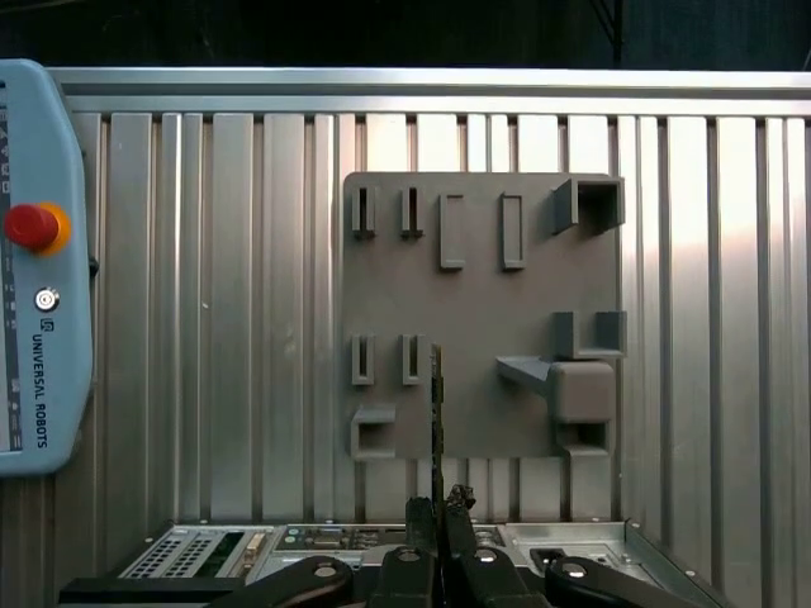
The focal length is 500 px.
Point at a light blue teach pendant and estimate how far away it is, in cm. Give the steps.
Location: (37, 252)
Opposite edges: (46, 71), (46, 471)
Span in the image = 471 - 71 = 400 px
Real span: about 28.1 cm
Depth = focal length * real span / span in the image = 500 * 28.1 / 400 = 35.1 cm
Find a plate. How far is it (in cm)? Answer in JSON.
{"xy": [482, 305], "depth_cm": 38.0}
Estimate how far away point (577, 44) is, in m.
1.153
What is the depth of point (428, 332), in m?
0.379
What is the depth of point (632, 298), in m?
0.388
